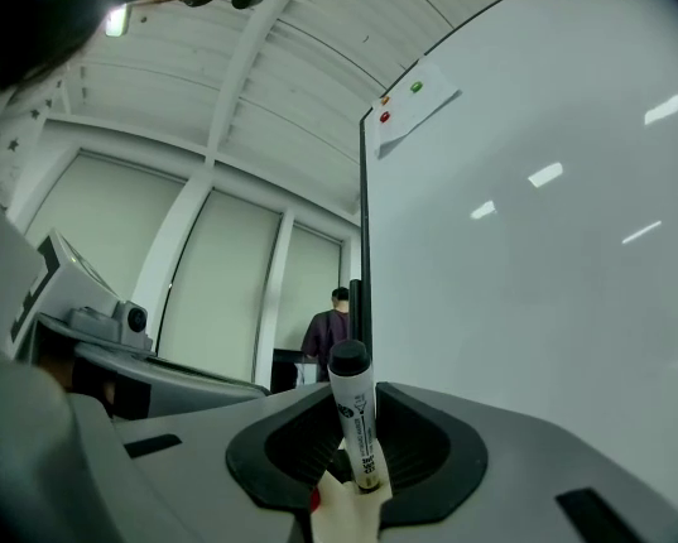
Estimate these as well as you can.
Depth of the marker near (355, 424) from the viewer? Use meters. 0.08 metres from the camera.
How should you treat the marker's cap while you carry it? Keep it on until you need to write
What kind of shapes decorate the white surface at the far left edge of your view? Small dark stars
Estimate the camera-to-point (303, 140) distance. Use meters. Roughly 1.61 metres from the viewpoint.
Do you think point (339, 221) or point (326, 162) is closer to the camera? Point (326, 162) is nearer the lens.
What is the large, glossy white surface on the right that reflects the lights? It is a whiteboard.
